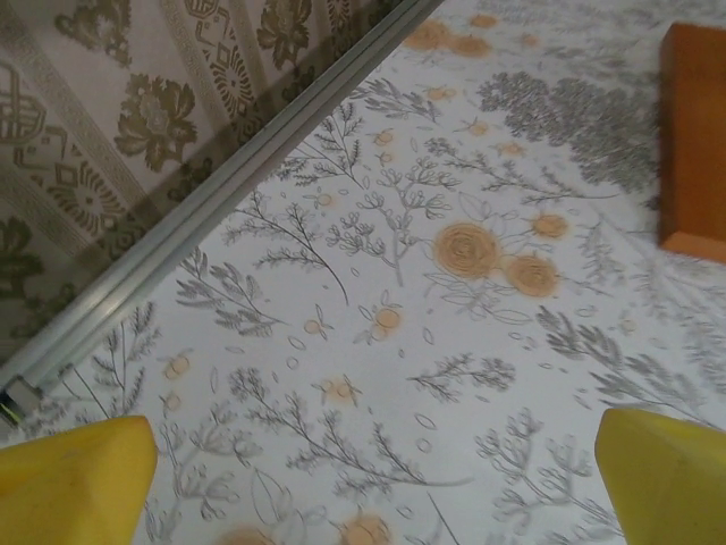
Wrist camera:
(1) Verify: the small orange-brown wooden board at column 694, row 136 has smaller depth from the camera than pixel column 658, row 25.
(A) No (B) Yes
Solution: B
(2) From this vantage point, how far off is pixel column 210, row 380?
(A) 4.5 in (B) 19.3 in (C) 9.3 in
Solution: C
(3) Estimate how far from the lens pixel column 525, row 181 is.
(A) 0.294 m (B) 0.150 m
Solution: A
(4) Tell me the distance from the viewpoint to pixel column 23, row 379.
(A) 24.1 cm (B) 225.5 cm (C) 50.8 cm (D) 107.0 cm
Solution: A
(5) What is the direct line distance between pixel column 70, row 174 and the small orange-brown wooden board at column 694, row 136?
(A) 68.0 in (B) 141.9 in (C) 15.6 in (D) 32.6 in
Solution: C
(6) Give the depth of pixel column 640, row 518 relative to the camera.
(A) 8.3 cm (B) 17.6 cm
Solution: A
